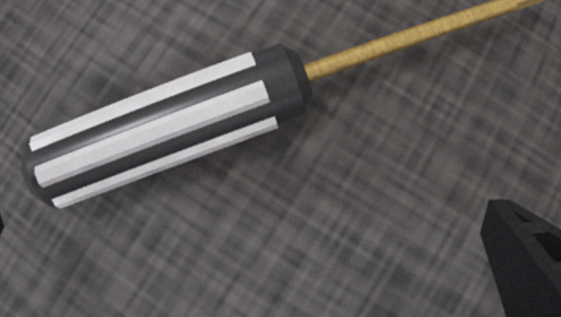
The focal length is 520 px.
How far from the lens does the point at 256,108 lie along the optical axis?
112 millimetres

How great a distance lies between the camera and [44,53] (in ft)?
0.439

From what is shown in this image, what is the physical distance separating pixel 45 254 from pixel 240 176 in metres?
0.054

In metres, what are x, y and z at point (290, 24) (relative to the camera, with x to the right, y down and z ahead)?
(0.003, -0.035, 0.132)

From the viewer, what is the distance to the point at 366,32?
131 mm

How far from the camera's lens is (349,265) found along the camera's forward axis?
121mm

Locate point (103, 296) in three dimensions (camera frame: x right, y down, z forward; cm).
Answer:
(-4.3, 3.4, 12.1)

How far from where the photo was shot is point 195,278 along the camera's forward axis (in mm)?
121

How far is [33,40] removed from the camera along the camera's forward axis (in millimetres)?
135

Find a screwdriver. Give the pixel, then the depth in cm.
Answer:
[208,111], 10.9 cm

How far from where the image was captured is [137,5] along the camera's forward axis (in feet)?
0.443

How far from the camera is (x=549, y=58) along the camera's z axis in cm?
12.9
